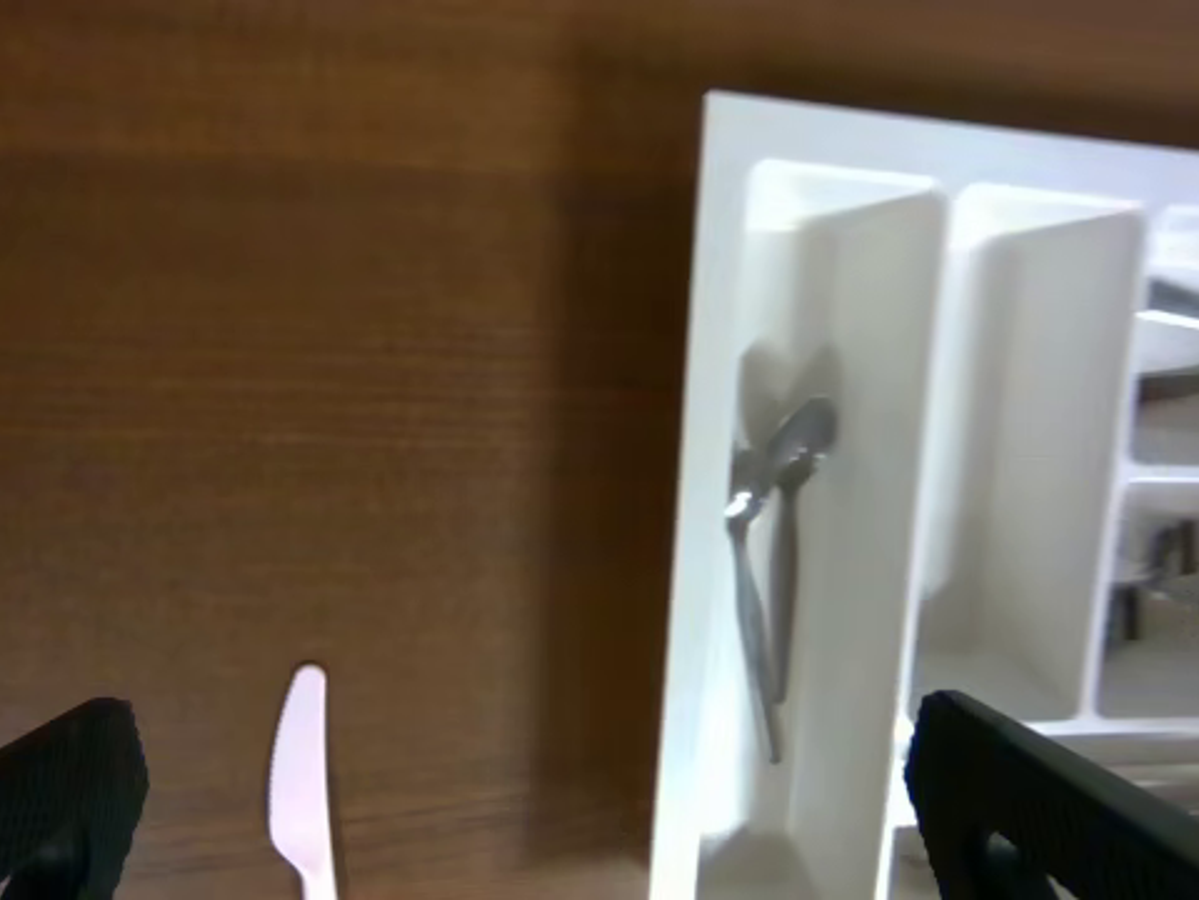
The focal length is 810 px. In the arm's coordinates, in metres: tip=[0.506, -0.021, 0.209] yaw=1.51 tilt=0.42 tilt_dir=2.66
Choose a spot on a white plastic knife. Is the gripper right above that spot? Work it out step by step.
White plastic knife: pixel (298, 766)
Going straight down, the gripper lands at: (428, 495)
Offset right in the image ≈ -0.051 m
Offset up in the image ≈ -0.105 m
Image right, in the arm's axes = (cos(yaw), sin(yaw)) = (cos(1.51), sin(1.51)) = (0.061, 0.998)
Image up, in the arm's axes = (-sin(yaw), cos(yaw)) = (-0.998, 0.061)
Move = offset right × image right + offset up × image up = -0.051 × (0.061, 0.998) + (-0.105) × (-0.998, 0.061) = (0.102, -0.057) m
New position = tip + move = (0.506, -0.021) + (0.102, -0.057) = (0.608, -0.078) m
Distance to move = √(0.102² + (-0.057)²) = 0.117 m
Lined up (within 0.02 m)? 0.117 ≥ 0.02, so no
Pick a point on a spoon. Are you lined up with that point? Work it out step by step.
Spoon: pixel (805, 436)
Going straight down, the gripper lands at: (428, 495)
Offset right in the image ≈ 0.145 m
Offset up in the image ≈ 0.023 m
Image right, in the arm's axes = (cos(yaw), sin(yaw)) = (cos(1.51), sin(1.51)) = (0.061, 0.998)
Image up, in the arm's axes = (-sin(yaw), cos(yaw)) = (-0.998, 0.061)
Move = offset right × image right + offset up × image up = 0.145 × (0.061, 0.998) + 0.023 × (-0.998, 0.061) = (-0.014, 0.146) m
New position = tip + move = (0.506, -0.021) + (-0.014, 0.146) = (0.492, 0.125) m
Distance to move = √((-0.014)² + 0.146²) = 0.147 m
Lined up (within 0.02 m)? 0.147 ≥ 0.02, so no
